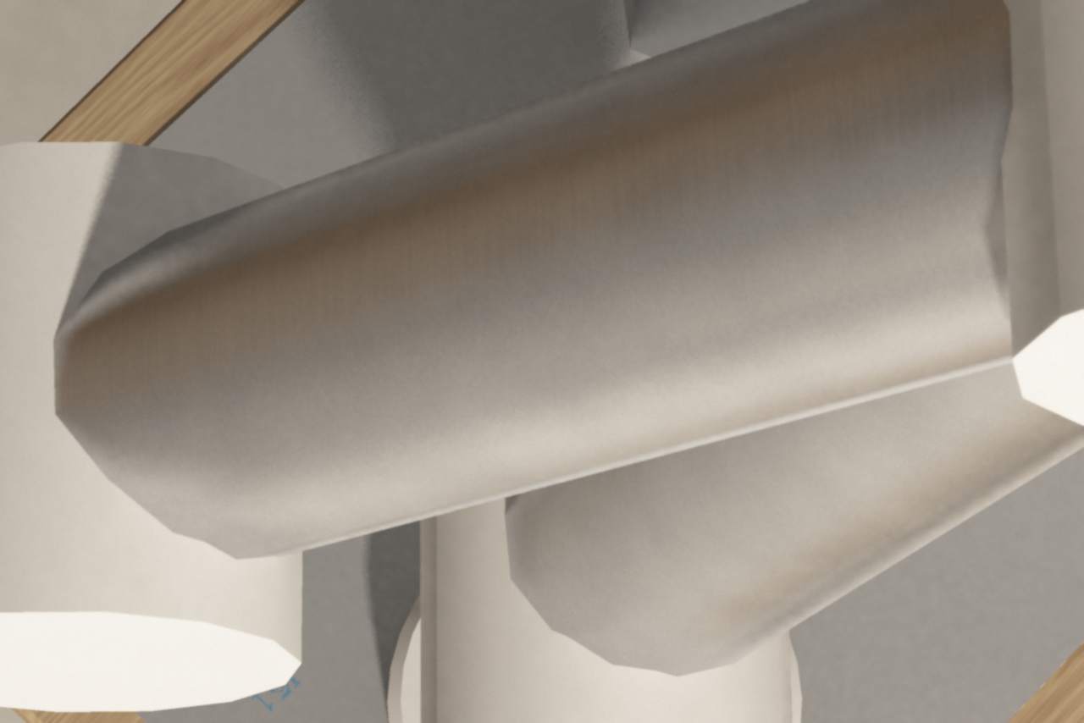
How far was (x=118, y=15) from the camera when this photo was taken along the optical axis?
80.62 inches

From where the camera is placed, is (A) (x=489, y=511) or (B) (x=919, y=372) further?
(A) (x=489, y=511)

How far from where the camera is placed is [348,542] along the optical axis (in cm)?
103.7

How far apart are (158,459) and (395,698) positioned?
0.33m

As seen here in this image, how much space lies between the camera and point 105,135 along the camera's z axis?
1.08m

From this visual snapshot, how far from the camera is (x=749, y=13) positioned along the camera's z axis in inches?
40.46

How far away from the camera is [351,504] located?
657mm

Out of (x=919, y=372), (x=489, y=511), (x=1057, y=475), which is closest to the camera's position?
(x=919, y=372)

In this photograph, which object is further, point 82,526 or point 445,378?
point 82,526

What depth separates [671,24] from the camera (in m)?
1.06

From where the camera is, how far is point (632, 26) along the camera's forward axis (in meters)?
1.07

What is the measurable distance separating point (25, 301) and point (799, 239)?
0.622ft

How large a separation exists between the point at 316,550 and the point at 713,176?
0.48 metres

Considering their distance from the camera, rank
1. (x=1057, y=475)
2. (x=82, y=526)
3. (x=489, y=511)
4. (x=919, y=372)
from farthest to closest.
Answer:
(x=1057, y=475) → (x=489, y=511) → (x=82, y=526) → (x=919, y=372)

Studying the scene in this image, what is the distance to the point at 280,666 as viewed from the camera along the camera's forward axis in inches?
28.11

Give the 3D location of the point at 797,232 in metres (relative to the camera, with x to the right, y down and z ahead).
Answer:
(0.043, -0.022, 0.569)

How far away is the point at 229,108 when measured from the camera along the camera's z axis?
1.08 meters

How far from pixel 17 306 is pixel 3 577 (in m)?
0.06

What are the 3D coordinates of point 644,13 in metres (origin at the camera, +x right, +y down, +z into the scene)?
(0.032, -0.108, 1.058)

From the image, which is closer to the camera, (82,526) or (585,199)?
(585,199)

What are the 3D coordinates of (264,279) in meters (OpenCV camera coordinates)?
(-0.053, -0.016, 0.647)

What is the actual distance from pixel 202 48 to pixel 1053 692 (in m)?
0.34

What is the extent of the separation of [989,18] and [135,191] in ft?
0.71
